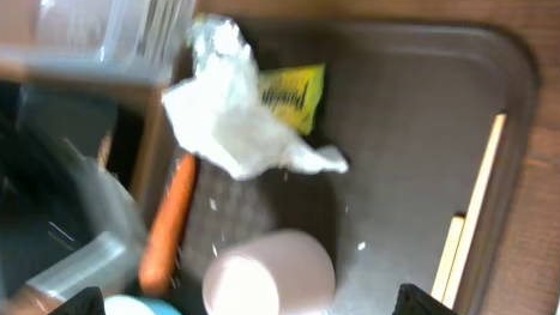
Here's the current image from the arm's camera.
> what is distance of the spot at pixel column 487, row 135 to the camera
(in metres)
Roughly 0.267 metres.
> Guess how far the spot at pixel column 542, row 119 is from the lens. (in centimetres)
The spot at pixel column 542, row 119 sits about 25.7 centimetres away.
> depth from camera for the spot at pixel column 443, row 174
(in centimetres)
Close to 27.6 centimetres.
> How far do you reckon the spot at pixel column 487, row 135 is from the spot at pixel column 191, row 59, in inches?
I'd say 10.6 inches.
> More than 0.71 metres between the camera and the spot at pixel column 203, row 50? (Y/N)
N
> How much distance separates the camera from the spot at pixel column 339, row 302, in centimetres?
Maybe 29.3 centimetres.
